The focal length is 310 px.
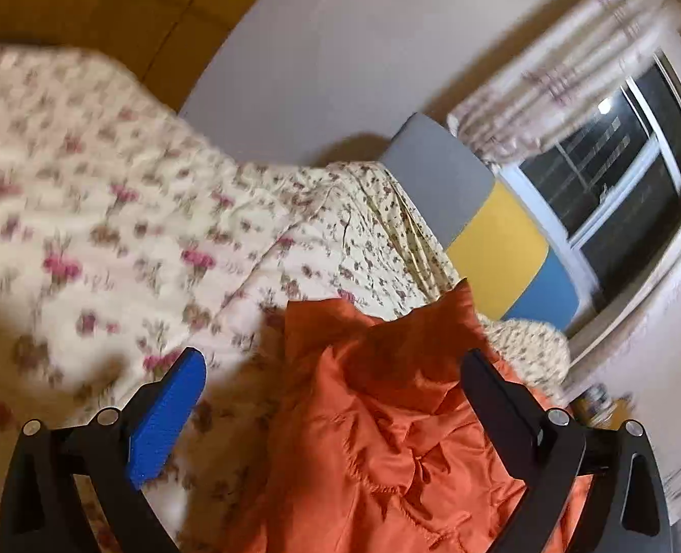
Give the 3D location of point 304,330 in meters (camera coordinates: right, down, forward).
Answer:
(-0.027, 0.040, 0.228)

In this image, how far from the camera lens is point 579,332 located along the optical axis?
134.7 centimetres

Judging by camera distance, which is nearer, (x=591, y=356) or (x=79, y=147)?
(x=79, y=147)

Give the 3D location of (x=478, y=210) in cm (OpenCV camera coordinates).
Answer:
(48.1, -22.6, 100.1)

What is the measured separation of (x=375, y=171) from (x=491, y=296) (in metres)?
0.620

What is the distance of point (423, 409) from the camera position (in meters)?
0.164

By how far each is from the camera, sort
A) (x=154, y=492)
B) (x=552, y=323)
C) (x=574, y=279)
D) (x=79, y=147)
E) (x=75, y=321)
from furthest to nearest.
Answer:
(x=574, y=279)
(x=552, y=323)
(x=79, y=147)
(x=75, y=321)
(x=154, y=492)

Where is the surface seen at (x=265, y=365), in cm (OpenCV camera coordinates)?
(-5.5, 6.6, 22.2)

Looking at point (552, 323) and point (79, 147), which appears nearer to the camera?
point (79, 147)

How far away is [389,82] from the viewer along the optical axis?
43.86 inches

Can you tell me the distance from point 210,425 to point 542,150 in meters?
1.331

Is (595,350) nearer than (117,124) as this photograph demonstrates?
No

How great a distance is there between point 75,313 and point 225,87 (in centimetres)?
146.5

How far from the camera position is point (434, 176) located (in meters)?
0.976

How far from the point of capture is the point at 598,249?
1.302 metres

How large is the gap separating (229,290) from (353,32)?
1.316 metres

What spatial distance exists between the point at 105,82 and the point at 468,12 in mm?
1364

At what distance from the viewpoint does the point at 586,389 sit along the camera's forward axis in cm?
130.8

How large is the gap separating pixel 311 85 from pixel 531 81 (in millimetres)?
921

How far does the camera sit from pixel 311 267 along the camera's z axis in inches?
14.01

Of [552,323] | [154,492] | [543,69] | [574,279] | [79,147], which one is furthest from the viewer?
[574,279]

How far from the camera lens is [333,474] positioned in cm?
12.4

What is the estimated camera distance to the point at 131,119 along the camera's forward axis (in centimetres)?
30.3
